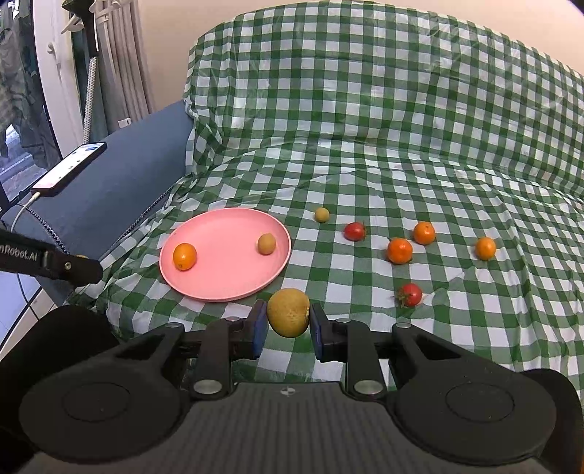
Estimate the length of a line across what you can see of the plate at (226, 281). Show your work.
Actual span ≈ 20.1 cm
Edge pixels: (159, 265), (291, 244)
Span in pixels = sqrt((291 - 159)^2 + (265 - 244)^2) = 134 px
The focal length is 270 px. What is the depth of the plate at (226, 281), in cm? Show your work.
Distance = focal length * actual span / span in pixels = 270 * 20.1 / 134 = 40.5 cm
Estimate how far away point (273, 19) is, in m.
0.577
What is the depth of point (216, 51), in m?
0.621
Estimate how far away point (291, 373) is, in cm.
27.2
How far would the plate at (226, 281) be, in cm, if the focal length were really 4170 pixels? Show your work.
Distance = focal length * actual span / span in pixels = 4170 * 20.1 / 134 = 625.5 cm
